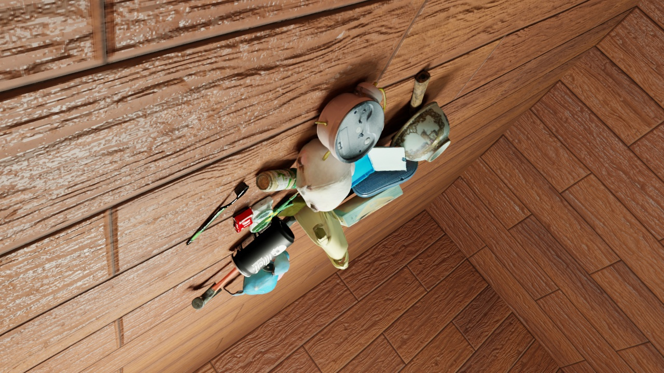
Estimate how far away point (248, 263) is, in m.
1.22
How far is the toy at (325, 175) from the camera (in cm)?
92.2
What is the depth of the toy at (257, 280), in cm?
143.8
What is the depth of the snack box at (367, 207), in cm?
140.3
